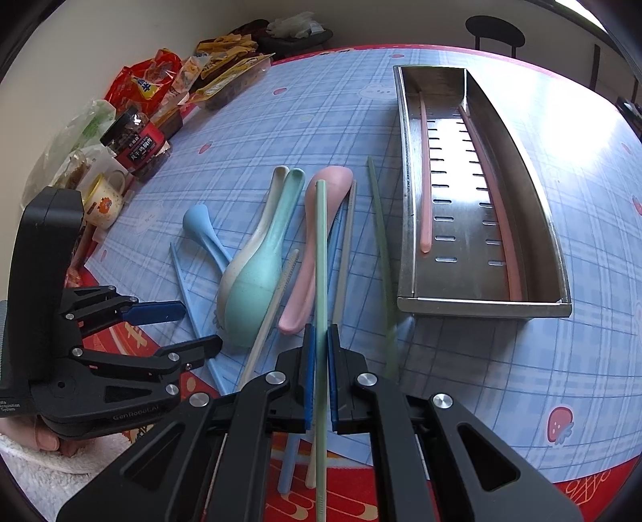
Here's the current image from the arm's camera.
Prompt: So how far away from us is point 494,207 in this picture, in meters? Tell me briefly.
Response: 0.146m or so.

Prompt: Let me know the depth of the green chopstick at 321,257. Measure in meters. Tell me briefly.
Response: It's roughly 0.136m from the lens.

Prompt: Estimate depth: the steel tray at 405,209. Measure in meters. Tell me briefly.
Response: 0.124m, roughly.

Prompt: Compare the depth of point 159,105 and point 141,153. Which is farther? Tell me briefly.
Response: Point 159,105, I'd say.

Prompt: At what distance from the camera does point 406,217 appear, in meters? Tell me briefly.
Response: The camera is 0.122m from point 406,217.

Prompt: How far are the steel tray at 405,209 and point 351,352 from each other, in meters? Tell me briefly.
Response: Estimated: 0.079m.

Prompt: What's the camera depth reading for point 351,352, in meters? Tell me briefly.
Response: I'd say 0.097m.

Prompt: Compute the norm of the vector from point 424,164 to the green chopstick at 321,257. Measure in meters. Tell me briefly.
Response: Best guess: 0.126m.

